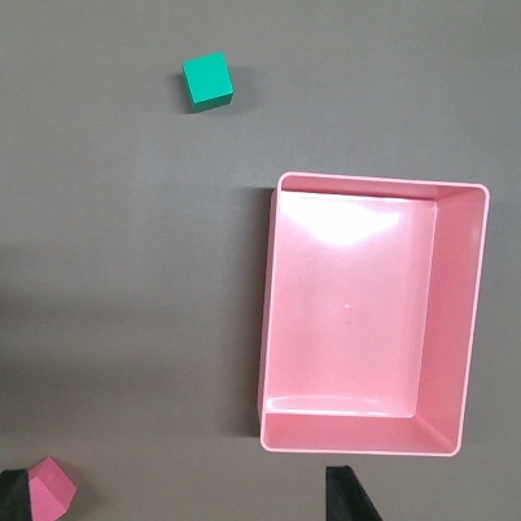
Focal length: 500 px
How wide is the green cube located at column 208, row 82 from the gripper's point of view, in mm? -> Roughly 52 mm.
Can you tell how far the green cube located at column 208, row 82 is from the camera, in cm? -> The green cube located at column 208, row 82 sits about 58.1 cm away.
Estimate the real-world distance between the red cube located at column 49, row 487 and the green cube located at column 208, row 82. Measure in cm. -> 52.5 cm or so.
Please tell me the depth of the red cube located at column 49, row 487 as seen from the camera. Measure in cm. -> Roughly 61.6 cm.
